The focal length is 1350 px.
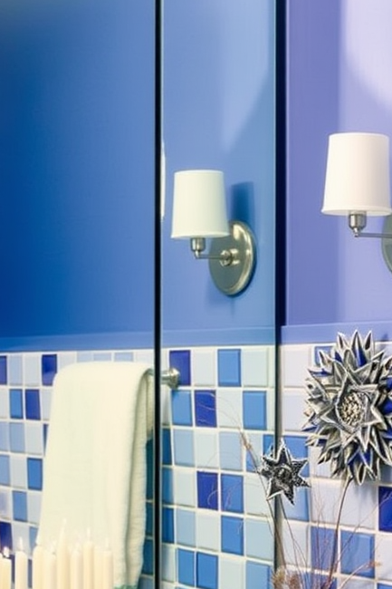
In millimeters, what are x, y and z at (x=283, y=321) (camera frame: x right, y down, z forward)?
(138, 42, 2119)

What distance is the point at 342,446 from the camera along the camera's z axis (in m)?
1.91

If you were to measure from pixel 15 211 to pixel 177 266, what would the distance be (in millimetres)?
282

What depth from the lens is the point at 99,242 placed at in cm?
195

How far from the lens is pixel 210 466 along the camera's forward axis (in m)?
2.02

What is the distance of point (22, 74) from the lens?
6.16 ft

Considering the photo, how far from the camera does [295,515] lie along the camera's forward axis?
81.1 inches

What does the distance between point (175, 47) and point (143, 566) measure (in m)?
0.76

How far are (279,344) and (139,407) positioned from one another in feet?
0.88

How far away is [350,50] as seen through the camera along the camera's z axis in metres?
2.02

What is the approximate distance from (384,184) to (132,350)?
17.3 inches

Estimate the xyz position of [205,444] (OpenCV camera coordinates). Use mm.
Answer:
(13, 225, 2022)

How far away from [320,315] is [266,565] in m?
0.40

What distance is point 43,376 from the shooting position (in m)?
1.87

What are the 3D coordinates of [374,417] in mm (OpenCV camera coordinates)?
(247, 169, 1856)

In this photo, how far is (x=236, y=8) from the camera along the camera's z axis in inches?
82.6

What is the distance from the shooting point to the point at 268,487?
6.64 ft

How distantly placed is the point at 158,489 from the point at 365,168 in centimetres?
56
